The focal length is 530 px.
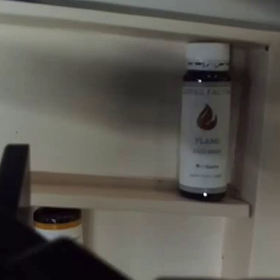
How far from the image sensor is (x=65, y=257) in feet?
0.309

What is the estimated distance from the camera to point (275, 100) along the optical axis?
0.903 ft

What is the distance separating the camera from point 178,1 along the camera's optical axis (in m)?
0.277

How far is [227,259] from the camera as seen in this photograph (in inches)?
11.76

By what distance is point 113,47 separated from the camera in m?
0.268

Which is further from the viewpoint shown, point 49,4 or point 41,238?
point 49,4

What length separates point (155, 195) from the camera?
0.909 feet

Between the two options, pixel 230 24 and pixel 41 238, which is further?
pixel 230 24

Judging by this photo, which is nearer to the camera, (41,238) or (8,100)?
(41,238)

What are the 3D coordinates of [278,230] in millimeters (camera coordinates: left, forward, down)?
(-70, 286, 46)

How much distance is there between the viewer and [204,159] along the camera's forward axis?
275 mm

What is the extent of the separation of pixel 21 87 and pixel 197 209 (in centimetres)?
10.9

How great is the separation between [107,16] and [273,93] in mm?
92

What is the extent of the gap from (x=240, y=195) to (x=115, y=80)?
9.1cm

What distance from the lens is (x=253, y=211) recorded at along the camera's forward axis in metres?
0.281

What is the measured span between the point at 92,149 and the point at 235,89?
8.4cm

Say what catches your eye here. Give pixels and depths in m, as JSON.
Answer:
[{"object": "small white-labelled bottle", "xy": [206, 134], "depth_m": 0.274}]

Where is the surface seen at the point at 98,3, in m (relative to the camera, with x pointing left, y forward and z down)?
(0.021, 0.265, -0.070)
